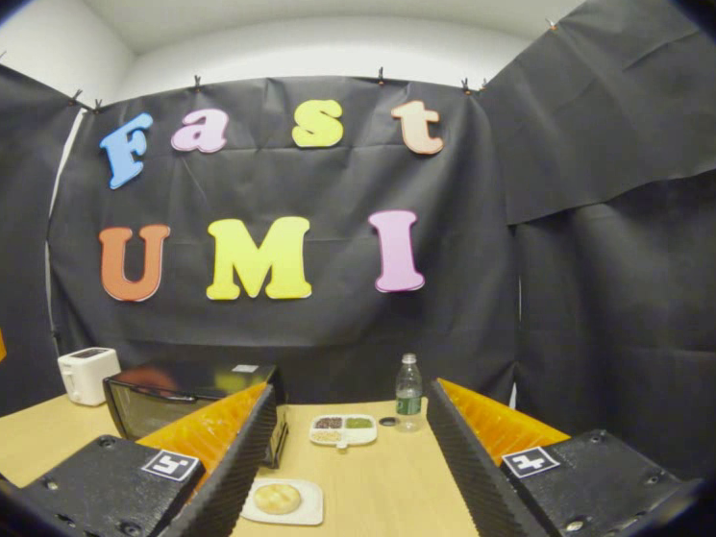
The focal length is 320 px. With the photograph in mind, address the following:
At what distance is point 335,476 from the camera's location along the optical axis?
45.4 cm

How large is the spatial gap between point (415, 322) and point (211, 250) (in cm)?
73.4

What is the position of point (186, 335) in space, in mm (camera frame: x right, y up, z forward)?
(-565, -255, 887)

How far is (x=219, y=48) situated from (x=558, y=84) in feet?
5.29

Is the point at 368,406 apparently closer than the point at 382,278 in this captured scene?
Yes

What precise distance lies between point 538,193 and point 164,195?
4.302 ft

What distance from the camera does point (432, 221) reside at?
104.0 cm

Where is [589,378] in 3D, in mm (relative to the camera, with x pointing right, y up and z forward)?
(652, -350, 626)

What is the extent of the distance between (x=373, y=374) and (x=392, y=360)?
81 millimetres

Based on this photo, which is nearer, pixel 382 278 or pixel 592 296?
pixel 592 296

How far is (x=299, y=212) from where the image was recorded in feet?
3.33

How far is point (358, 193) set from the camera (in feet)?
3.42

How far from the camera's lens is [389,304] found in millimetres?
1000

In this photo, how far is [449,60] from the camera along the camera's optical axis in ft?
4.20

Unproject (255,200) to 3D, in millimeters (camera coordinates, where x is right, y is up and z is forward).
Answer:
(-352, 267, 995)

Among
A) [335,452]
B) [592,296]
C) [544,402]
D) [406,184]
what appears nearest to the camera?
[335,452]

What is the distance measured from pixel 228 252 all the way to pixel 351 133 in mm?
679

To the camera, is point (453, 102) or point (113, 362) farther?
point (453, 102)

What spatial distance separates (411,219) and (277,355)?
68.6 cm

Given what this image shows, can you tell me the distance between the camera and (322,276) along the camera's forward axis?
0.99 meters

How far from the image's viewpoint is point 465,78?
123.6cm

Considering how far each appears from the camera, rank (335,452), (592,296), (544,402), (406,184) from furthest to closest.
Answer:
1. (406,184)
2. (544,402)
3. (592,296)
4. (335,452)

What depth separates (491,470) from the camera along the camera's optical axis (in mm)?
67
